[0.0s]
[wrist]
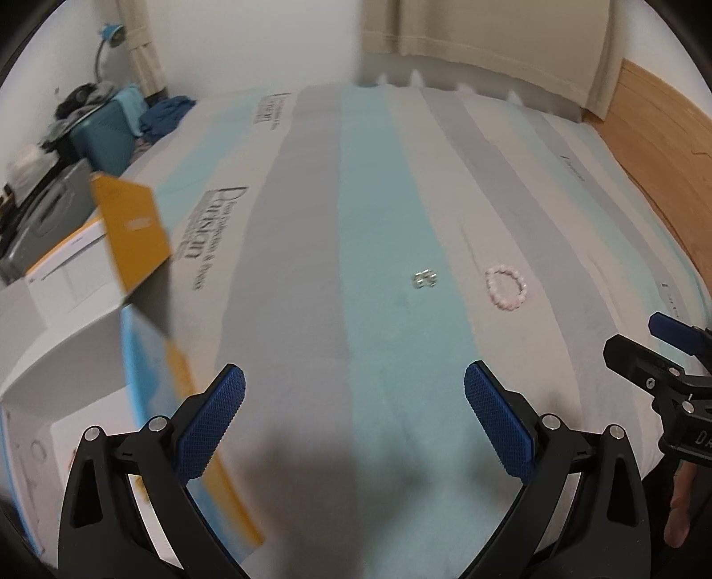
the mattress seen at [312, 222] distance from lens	41cm
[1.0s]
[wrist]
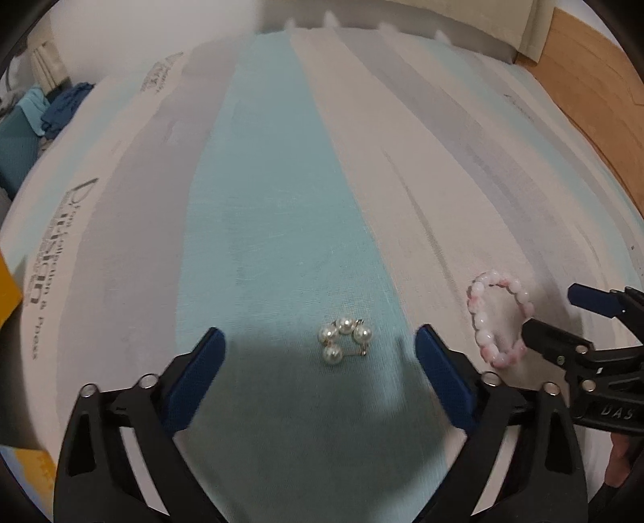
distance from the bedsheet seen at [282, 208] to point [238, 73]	42cm
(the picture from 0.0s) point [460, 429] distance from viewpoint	24cm
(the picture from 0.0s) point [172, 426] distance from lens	6cm
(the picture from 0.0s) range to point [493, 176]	53cm
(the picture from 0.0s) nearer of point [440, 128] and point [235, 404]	point [235, 404]
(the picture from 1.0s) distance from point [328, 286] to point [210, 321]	8cm
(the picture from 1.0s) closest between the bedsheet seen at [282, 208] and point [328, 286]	point [328, 286]
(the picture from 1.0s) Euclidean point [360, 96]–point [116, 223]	37cm
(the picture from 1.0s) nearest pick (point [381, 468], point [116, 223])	point [381, 468]
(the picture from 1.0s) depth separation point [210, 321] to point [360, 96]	17cm
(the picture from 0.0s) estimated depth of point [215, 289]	33cm
